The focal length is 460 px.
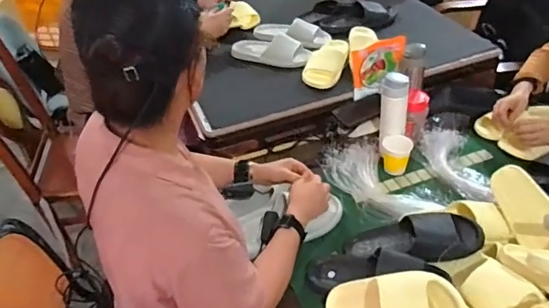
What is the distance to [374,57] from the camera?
1201 millimetres

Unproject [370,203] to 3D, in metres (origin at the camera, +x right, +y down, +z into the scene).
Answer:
(0.219, 0.114, 1.059)

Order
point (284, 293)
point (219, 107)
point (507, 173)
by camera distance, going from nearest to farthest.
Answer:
point (284, 293)
point (507, 173)
point (219, 107)

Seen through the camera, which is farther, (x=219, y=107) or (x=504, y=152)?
(x=219, y=107)

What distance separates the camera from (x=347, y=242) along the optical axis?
38.07 inches

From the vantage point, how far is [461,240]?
0.85 m

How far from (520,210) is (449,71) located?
0.50 metres

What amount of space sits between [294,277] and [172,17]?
0.54 meters

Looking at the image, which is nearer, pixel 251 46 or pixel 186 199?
pixel 186 199

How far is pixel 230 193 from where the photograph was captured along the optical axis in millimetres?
1055

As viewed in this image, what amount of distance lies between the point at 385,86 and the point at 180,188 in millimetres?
584

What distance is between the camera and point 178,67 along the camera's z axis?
64.8cm

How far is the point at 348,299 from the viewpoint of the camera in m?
0.82

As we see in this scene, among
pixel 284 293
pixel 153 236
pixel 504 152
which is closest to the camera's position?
pixel 153 236

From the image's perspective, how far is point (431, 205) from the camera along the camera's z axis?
3.391 ft

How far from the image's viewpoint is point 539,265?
2.318 feet

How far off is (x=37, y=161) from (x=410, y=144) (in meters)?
1.21

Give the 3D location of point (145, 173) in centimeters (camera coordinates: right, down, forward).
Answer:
(-19.4, 3.0, 69.9)

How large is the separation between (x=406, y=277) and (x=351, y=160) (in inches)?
18.05

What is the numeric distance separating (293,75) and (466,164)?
0.54 m

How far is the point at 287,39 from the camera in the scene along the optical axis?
1336mm

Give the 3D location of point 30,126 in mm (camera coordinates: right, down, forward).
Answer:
(-807, -90, 1531)

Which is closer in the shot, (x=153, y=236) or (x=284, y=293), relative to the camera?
(x=153, y=236)
